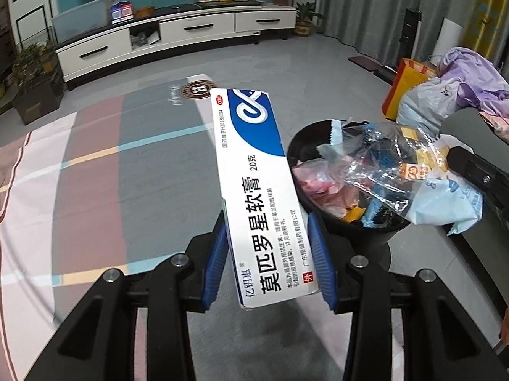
<question>Give me the range from the camera to the ointment box at 257,188. [mm]</question>
<answer>120</answer>
<question>Give me the width of the ointment box at 257,188, please. [mm]</question>
<answer>40</answer>
